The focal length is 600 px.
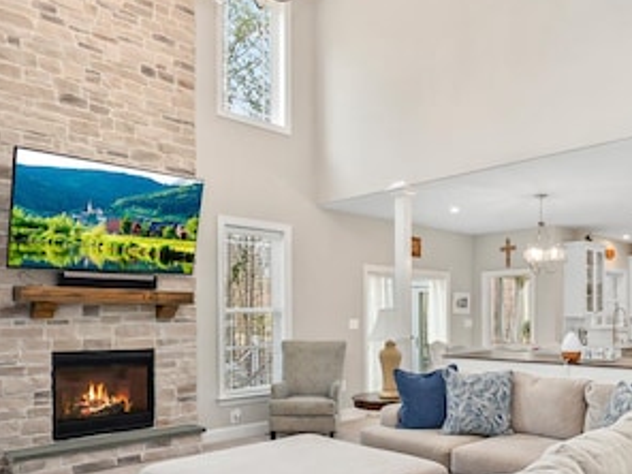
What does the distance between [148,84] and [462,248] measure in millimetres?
5102

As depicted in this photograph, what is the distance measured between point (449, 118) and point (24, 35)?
11.6 ft

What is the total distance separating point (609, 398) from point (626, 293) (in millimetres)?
6924

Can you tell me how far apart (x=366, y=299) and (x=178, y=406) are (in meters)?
2.72

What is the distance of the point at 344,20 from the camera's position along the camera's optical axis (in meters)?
6.82

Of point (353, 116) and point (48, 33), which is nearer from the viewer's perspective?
point (48, 33)

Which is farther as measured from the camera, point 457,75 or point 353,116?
point 353,116

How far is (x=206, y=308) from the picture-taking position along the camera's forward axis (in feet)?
19.7

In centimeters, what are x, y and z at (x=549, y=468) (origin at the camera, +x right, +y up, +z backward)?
(65, -64, -157)

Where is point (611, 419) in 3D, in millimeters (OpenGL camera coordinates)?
(1561, -961, -2982)

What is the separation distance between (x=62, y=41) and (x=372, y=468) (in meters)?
4.32

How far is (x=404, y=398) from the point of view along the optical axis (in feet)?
13.4

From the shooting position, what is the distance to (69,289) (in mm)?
4976

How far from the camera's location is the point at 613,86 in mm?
4298

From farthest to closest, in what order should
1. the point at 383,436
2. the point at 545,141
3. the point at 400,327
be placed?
the point at 400,327 → the point at 545,141 → the point at 383,436

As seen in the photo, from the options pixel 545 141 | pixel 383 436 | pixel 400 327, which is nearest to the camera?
pixel 383 436

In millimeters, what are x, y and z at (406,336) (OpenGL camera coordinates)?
(909, -985, -5812)

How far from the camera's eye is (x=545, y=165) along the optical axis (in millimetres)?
5006

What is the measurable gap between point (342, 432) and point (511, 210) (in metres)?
3.26

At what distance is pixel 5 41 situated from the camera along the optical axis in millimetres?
5031

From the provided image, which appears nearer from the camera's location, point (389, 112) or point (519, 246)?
point (389, 112)

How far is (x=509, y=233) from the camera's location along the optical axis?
8.62 metres

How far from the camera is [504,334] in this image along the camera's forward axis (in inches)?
341
